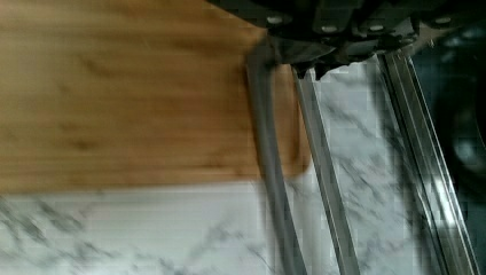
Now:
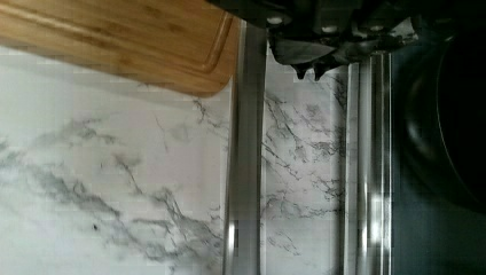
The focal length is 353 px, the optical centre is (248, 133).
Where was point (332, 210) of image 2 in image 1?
[416, 236]
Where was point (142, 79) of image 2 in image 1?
[249, 180]
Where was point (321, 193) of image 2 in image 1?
[403, 225]
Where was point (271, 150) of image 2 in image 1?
[355, 202]
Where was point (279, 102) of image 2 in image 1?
[350, 163]
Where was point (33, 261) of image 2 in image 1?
out of view
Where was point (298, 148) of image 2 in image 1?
[374, 193]
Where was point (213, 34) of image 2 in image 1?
[289, 127]
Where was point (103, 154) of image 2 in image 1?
[239, 249]
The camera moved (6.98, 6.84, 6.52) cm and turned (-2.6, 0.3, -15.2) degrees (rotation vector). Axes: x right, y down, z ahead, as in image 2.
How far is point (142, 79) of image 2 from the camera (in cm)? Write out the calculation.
Same point in image 1: (249, 180)
Lens distortion: small
With the camera's turn undone = (249, 180) rotated by (2.6, -0.3, 15.2) degrees = (237, 162)
Disparity in x = 237 - 142 = 95 px
Pixels from centre = 237 - 248 = -11 px
Depth = (focal length * move right - pixels from centre * move ahead) / disparity = (353 * 6.98 - (-11) * 6.52) / 95 = (2463.94 - (-71.72)) / 95 = 2535.66 / 95 = 26.7 cm
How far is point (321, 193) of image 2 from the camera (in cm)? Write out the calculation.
Same point in image 1: (403, 225)
Lens distortion: small
With the camera's turn undone = (403, 225) rotated by (2.6, -0.3, 15.2) degrees = (372, 245)
Disparity in y = 245 - 193 = 52 px
Pixels from centre = 245 - 133 = 112 px
Depth = (focal length * move down - pixels from centre * move ahead) / disparity = (353 * 6.84 - 112 * 6.52) / 52 = (2414.52 - 730.24) / 52 = 1684.28 / 52 = 32.4 cm
